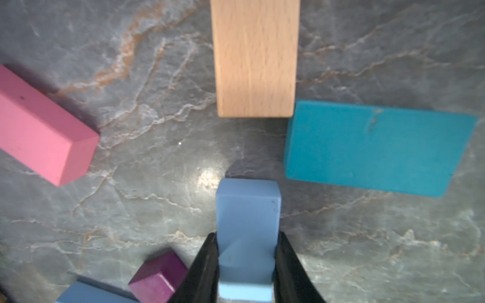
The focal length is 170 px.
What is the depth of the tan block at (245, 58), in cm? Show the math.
True size ≈ 2.9 cm
Edge pixels: (214, 58), (296, 58)
Size in the image = 296 - 214 = 82 px
Depth = focal length · true size / size in the image = 170 · 2.9 / 82 = 6.0 cm
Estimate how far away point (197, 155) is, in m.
0.088
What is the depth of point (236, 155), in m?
0.086
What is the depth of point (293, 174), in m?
0.070
